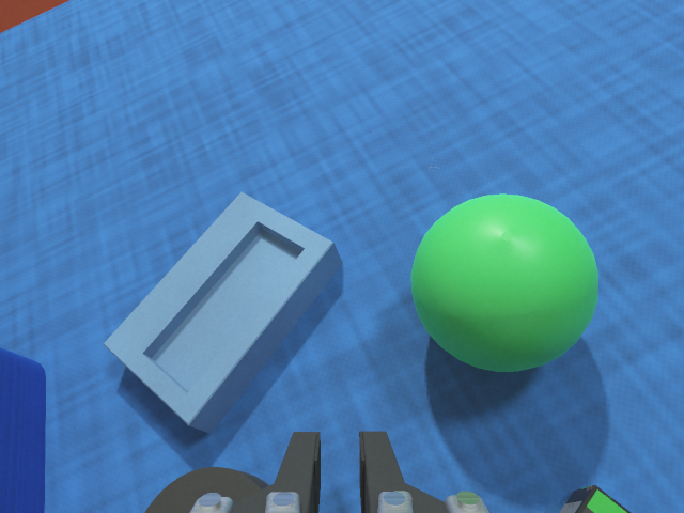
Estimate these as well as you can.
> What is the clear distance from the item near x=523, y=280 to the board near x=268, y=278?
3.8 cm
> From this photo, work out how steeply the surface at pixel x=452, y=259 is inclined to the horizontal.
35°
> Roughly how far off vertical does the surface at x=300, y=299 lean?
0°
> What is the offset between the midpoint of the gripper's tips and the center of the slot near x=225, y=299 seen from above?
7.8 cm
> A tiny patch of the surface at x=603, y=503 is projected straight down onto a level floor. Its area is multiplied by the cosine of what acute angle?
1°
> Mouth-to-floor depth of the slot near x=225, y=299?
0.6 cm
